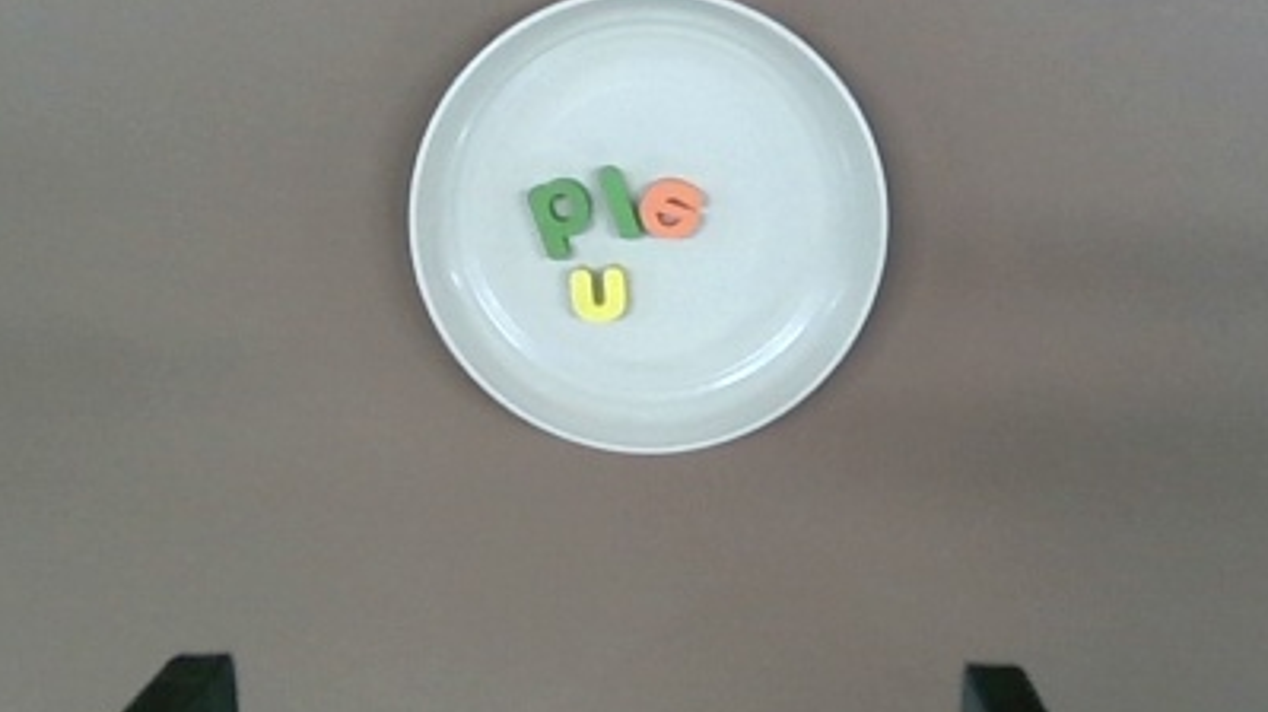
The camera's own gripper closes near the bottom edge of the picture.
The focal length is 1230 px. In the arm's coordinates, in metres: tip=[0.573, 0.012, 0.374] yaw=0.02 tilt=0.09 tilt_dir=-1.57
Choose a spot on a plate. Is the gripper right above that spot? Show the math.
Plate: pixel (653, 192)
Spot straight below the gripper: (658, 210)
Gap right in the image ≈ -0.003 m
Gap up in the image ≈ 0.008 m
Image right, in the arm's axes = (cos(yaw), sin(yaw)) = (cos(0.02), sin(0.02)) = (1.000, 0.020)
Image up, in the arm's axes = (-sin(yaw), cos(yaw)) = (-0.020, 1.000)
Move = gap right × image right + gap up × image up = -0.003 × (1.000, 0.020) + 0.008 × (-0.020, 1.000) = (-0.003, 0.008) m
Goal = tip + move = (0.573, 0.012) + (-0.003, 0.008) = (0.570, 0.020) m
Length of the move = √((-0.003)² + 0.008²) = 0.009 m
Lined up (within 0.02 m)? 0.009 < 0.02, so yes
